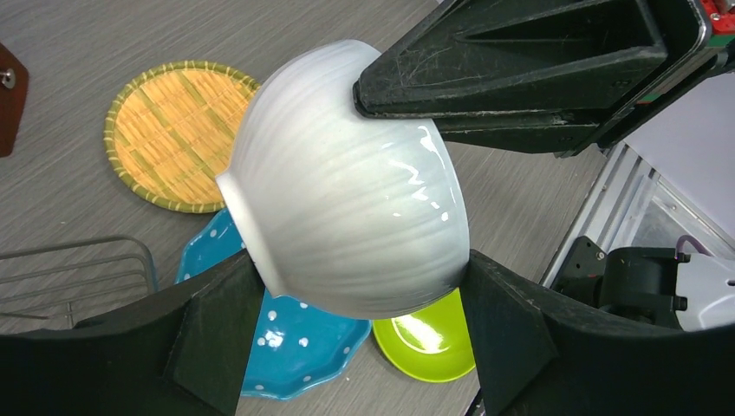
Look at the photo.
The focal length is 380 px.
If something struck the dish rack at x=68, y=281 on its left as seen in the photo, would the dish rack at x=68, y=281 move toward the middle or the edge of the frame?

the middle

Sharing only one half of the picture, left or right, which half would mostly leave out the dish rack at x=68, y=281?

right

